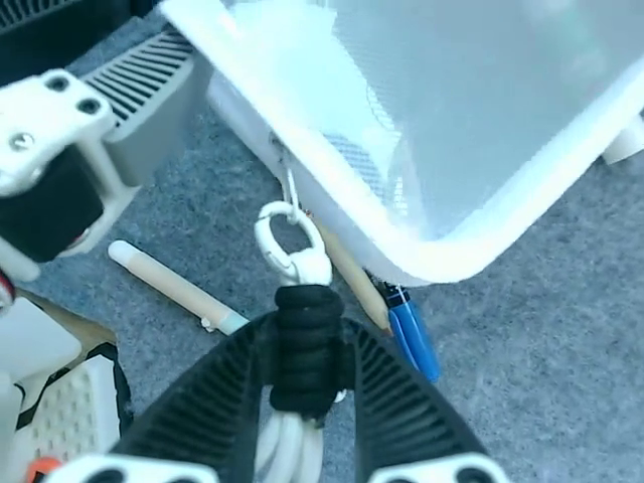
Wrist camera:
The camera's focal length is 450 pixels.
Question: Tell me the distance from the viewpoint to the cream pen located at (172,287). Give it in centimetres.
Answer: 23.1 cm.

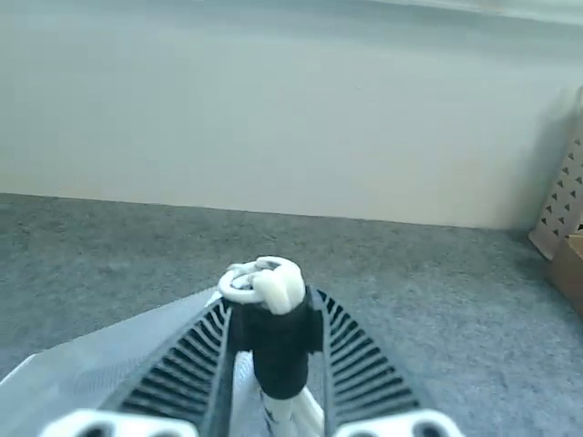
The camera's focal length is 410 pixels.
Question: Tell me the distance from the viewpoint to the wall located at (274,109). Give it in centimetres.
Answer: 44.0 cm.

